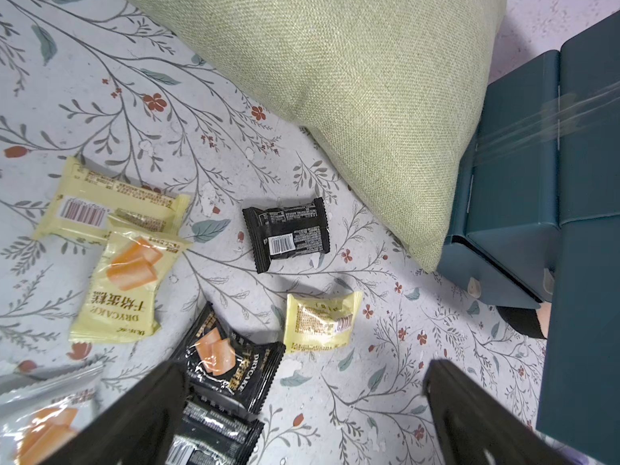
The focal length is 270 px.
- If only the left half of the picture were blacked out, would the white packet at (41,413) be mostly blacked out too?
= yes
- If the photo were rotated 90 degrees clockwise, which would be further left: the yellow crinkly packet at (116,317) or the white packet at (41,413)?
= the white packet
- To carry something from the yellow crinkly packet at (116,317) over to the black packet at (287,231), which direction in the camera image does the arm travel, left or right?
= right
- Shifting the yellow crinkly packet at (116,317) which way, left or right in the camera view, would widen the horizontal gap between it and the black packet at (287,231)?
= left
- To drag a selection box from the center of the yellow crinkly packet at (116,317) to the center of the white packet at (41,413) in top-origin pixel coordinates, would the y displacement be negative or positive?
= positive
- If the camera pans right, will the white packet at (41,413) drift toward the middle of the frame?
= no
